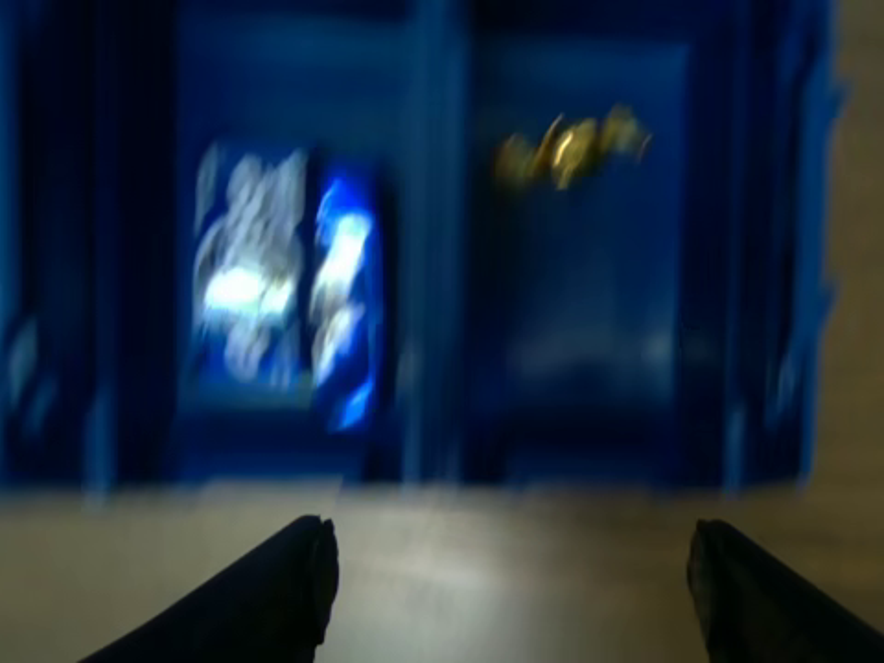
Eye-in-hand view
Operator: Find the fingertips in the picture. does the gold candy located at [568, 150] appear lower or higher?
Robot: In the picture, the gold candy located at [568, 150] appears higher than the fingertips.
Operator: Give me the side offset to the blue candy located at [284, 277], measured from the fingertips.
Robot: Measured sideways from the fingers, the position of the blue candy located at [284, 277] is 3.0 in to the left.
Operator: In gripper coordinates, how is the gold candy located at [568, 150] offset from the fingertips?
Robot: My fingers reach the gold candy located at [568, 150] once I move 0.6 in to the right, 1.2 in up and 5.9 in forward.
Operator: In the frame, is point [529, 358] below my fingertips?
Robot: No.
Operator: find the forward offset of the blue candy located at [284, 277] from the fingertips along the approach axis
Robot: Counting only the direction the gripper points, the blue candy located at [284, 277] is ahead of the jaw tips by 4.0 in.
